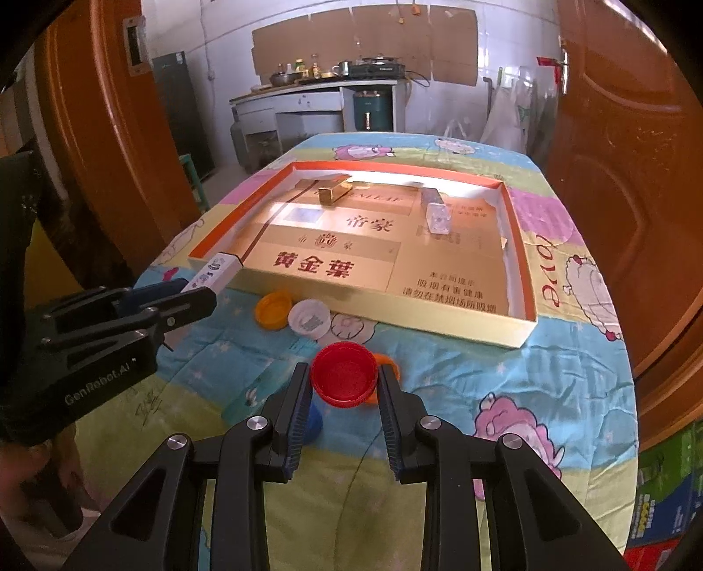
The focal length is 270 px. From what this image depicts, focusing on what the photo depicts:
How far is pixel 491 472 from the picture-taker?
2.30 inches

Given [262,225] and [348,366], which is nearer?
[348,366]

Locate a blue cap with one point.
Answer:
[313, 421]

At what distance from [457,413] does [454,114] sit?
2.083 metres

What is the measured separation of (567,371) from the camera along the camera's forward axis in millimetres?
149

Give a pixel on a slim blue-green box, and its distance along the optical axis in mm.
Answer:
(246, 402), 156 mm

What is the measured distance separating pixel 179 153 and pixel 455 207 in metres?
2.713

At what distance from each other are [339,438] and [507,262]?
8.32 inches

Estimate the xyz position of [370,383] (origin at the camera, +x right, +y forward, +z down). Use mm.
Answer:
(10, 113, 35)

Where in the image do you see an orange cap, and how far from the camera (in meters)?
(273,308), 0.209 meters

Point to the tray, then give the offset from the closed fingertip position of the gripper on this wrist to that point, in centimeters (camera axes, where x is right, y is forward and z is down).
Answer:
(439, 327), offset (6.3, 5.0, -1.8)

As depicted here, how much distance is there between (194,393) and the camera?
172 millimetres

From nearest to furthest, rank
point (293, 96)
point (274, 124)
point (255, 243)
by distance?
point (255, 243) < point (293, 96) < point (274, 124)

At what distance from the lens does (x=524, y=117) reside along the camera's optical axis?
896 millimetres

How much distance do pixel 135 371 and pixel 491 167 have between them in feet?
1.784

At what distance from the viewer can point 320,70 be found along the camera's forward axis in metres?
1.535

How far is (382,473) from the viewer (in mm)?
129

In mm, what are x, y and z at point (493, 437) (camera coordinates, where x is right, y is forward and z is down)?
(89, 132, 83)

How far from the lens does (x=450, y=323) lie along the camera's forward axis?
0.172 meters

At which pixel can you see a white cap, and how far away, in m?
[308, 316], 0.198 m

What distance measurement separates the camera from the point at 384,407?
94 mm

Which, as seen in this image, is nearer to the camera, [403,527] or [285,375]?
[403,527]

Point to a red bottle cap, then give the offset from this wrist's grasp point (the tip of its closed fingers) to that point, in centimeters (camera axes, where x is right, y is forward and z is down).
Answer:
(344, 378), offset (-0.2, -1.2, -0.2)
